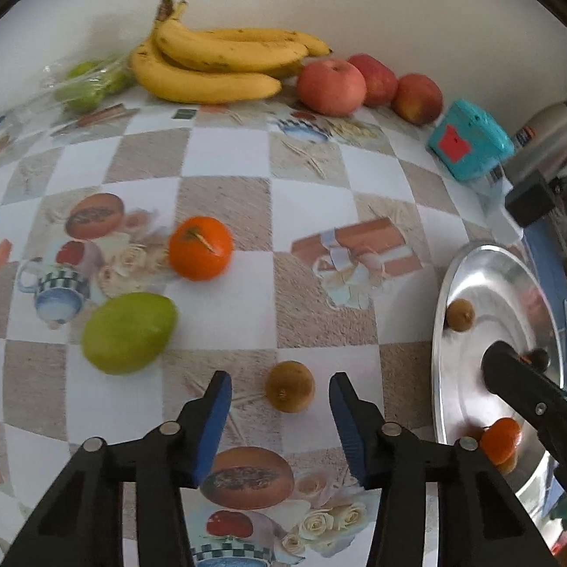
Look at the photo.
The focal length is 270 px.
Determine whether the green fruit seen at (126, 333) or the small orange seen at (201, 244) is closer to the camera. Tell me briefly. Closer: the green fruit
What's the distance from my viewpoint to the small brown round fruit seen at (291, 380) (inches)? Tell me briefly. 5.0 inches.
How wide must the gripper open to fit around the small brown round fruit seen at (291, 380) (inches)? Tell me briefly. roughly 1.0 inches
